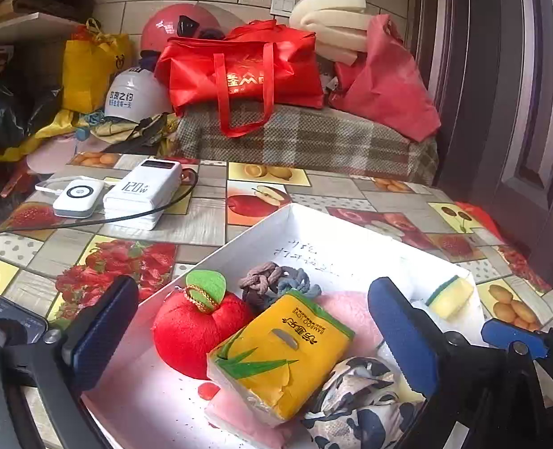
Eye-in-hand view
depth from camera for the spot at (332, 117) 0.649 metres
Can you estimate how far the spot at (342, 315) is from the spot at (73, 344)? 0.164 metres
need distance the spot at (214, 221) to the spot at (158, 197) 0.081 metres
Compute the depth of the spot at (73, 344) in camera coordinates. 0.059 metres
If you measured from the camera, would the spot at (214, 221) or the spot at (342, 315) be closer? the spot at (342, 315)
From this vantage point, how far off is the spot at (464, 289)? 0.235 metres
